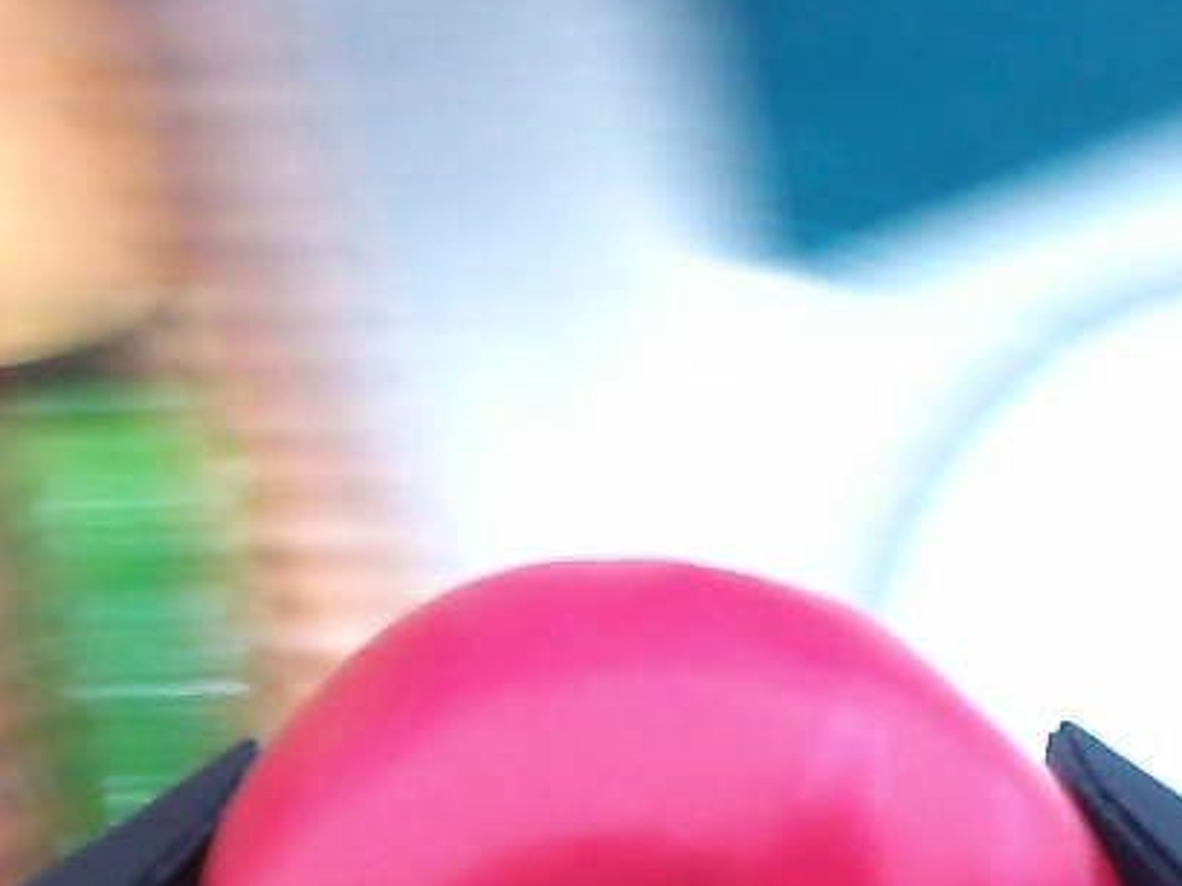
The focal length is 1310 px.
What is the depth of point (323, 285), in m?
0.273
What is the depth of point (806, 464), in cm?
30.0
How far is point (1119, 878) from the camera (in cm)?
10.0
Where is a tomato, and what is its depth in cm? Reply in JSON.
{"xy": [589, 777], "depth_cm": 8.1}
